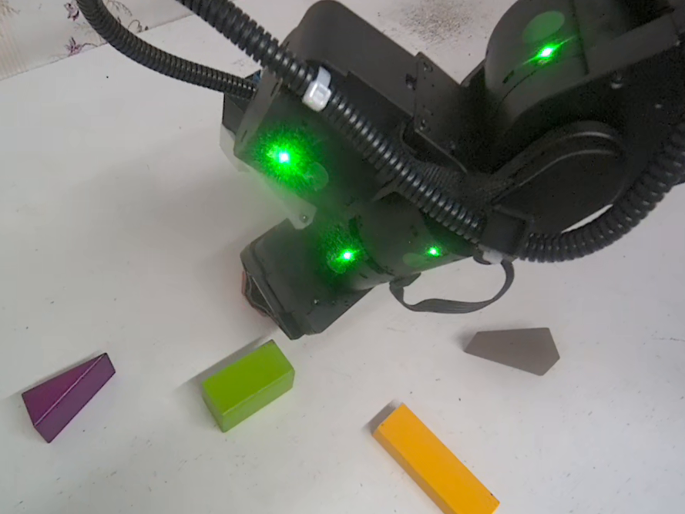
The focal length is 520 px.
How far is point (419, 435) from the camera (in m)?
0.37
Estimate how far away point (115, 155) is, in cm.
49.2
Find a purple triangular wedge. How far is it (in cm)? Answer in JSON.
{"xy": [58, 398], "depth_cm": 34.2}
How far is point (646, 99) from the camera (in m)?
0.17
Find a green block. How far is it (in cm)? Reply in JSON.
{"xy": [253, 378], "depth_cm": 36.4}
